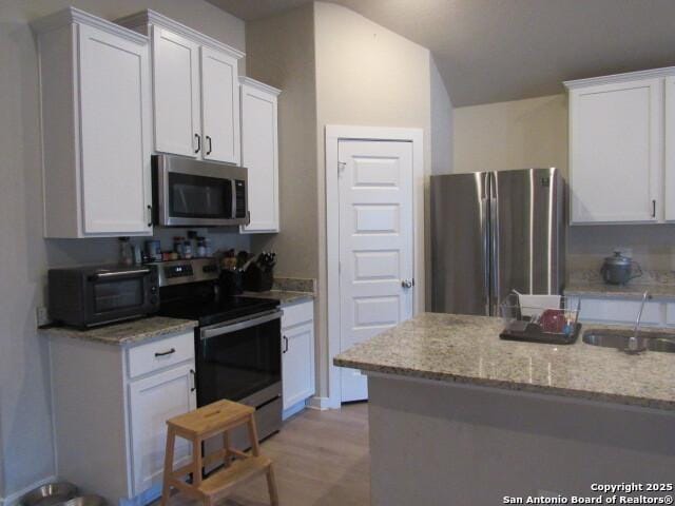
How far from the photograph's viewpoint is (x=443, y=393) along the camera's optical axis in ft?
5.32

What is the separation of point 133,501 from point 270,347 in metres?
1.11

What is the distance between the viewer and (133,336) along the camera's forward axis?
2105 millimetres

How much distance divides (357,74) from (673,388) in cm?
290

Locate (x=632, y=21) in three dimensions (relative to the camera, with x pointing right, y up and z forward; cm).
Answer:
(192, 151, 307)

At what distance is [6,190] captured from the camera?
2.23m

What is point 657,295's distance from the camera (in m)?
3.07

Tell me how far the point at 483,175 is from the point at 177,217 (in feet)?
6.62

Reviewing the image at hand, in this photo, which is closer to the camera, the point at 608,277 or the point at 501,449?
the point at 501,449

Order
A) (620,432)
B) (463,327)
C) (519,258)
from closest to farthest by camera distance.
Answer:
(620,432)
(463,327)
(519,258)

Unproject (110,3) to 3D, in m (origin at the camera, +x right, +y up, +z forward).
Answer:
(-1.29, 1.42, 2.68)

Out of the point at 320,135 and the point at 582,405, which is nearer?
the point at 582,405

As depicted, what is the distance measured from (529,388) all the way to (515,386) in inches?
1.5

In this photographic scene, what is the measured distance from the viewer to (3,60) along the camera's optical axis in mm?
2227

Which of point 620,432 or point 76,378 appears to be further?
point 76,378

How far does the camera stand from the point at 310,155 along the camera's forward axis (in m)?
3.48

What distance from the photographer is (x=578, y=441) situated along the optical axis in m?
1.45

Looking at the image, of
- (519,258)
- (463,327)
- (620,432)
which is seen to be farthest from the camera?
(519,258)

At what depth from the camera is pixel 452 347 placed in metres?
1.72

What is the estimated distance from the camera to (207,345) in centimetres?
249

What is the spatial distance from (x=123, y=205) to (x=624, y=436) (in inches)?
91.1

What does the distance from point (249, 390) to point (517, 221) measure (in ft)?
6.73

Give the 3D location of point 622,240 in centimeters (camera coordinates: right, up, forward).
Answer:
(223, 9, 369)
